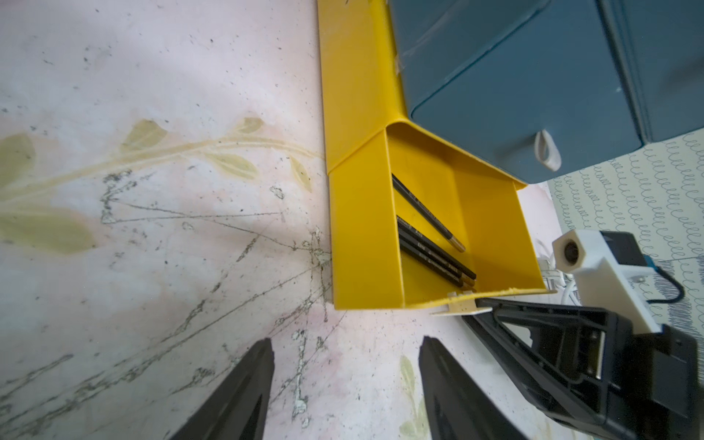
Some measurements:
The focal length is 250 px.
required lateral move for the black pencil near x=399, y=185 - Right.
required lateral move for the yellow lowest drawer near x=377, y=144 - Right.
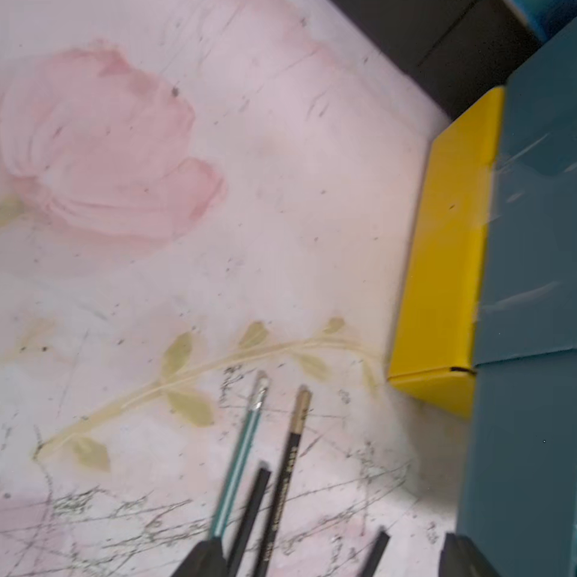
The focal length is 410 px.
required lateral move for the black pencil near x=303, y=391 - Left.
